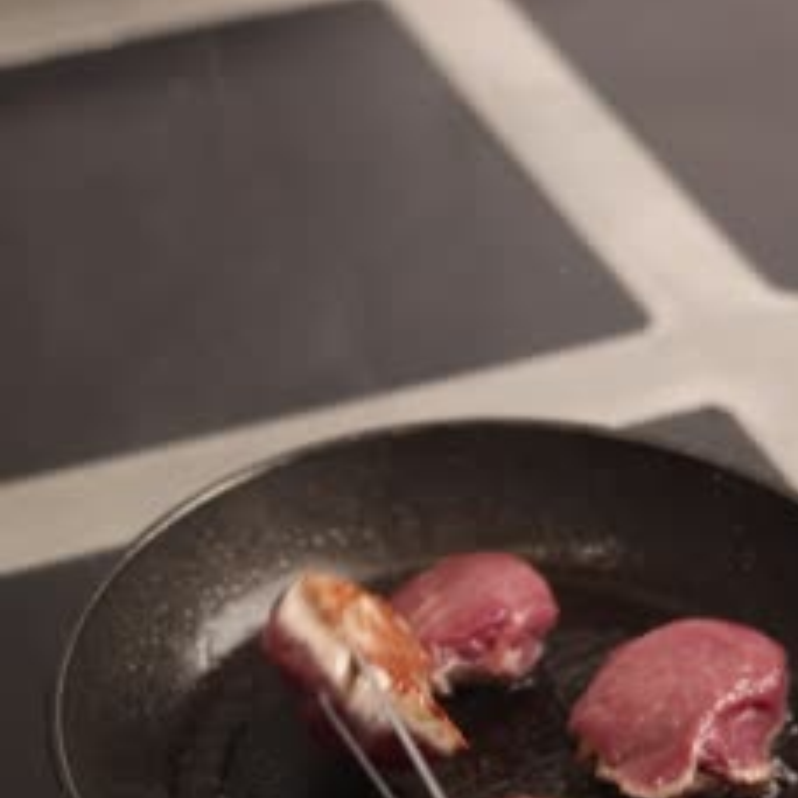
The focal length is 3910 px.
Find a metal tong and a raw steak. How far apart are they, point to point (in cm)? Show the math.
Metal tong: at (418, 771), depth ≈ 123.3 cm
Raw steak: at (684, 708), depth ≈ 122.7 cm
Offset in the image plane ≈ 8.6 cm
Depth offset = 123.3 − 122.7 = 0.6 cm
Distance = √(offset in the image plane² + depth offset²) = √(8.6² + 0.6²) = 8.6 cm
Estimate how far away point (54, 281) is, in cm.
158.9
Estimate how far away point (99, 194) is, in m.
1.654
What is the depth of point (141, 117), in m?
1.719
